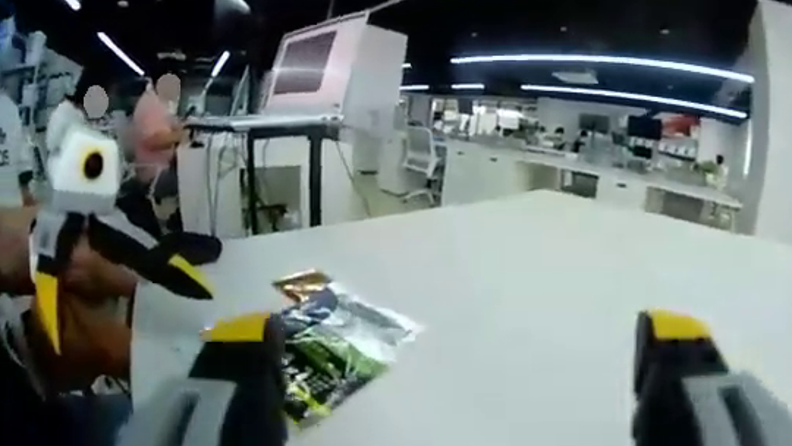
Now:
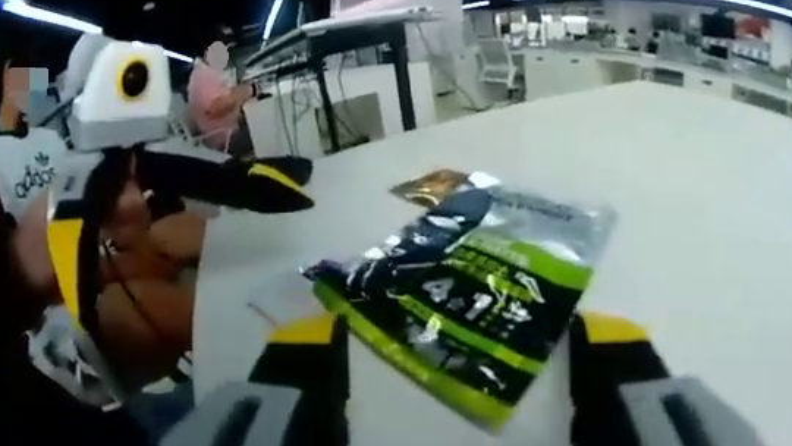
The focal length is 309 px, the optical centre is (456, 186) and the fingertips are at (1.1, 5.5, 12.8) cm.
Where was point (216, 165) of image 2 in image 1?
[146, 249]
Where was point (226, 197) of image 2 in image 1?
[151, 275]
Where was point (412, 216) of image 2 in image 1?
[281, 307]
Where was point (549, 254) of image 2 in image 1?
[362, 351]
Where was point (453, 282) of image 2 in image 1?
[294, 356]
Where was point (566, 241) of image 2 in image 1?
[379, 344]
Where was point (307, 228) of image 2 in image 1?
[205, 310]
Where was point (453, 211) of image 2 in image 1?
[309, 309]
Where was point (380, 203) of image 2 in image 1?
[263, 292]
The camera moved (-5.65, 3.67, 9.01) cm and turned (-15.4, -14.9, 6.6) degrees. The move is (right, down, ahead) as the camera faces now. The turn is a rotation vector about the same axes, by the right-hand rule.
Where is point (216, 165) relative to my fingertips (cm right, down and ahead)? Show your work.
Same point in image 1: (146, 249)
Lens distortion: too large to triangulate
Depth by eye ≈ 15.3 cm
Right of the camera ≈ -15.3 cm
Down from the camera ≈ -1.3 cm
Offset = (right, down, depth) − fingertips = (-15.3, -1.3, 15.3) − (1.1, 5.5, 12.8) = (-16.4, -6.8, 2.5) cm
Is that point where the fingertips would close? no
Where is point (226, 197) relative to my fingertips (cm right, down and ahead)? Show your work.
Same point in image 1: (151, 275)
Lens distortion: too large to triangulate
Depth by eye ≈ 15.8 cm
Right of the camera ≈ -14.8 cm
Down from the camera ≈ 0.7 cm
Offset = (right, down, depth) − fingertips = (-14.8, 0.7, 15.8) − (1.1, 5.5, 12.8) = (-15.9, -4.8, 3.0) cm
Is that point where the fingertips would close? no
